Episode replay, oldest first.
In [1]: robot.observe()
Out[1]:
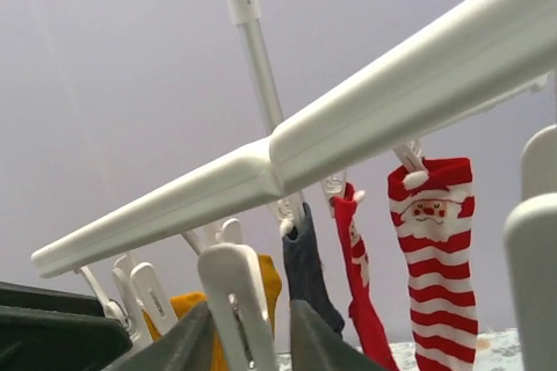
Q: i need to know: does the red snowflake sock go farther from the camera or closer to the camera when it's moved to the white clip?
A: Closer.
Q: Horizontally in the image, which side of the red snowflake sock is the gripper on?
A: Left.
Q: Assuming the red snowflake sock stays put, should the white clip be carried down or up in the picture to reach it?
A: Up.
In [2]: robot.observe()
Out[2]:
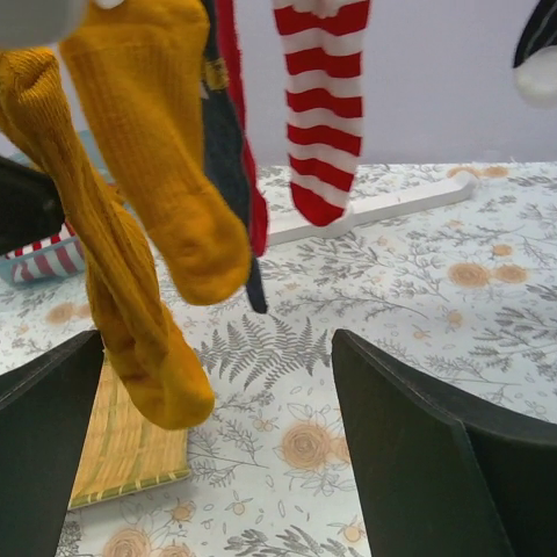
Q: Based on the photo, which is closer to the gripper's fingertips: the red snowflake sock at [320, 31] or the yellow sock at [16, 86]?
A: The yellow sock.
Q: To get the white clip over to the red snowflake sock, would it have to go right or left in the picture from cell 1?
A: Right.
